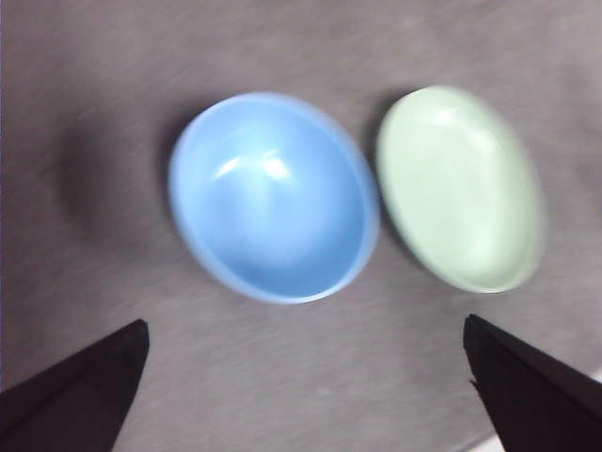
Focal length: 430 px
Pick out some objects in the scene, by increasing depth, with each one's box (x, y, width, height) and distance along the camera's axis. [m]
1. blue bowl: [168, 93, 211, 210], 0.318 m
2. light green bowl: [376, 87, 170, 205], 0.423 m

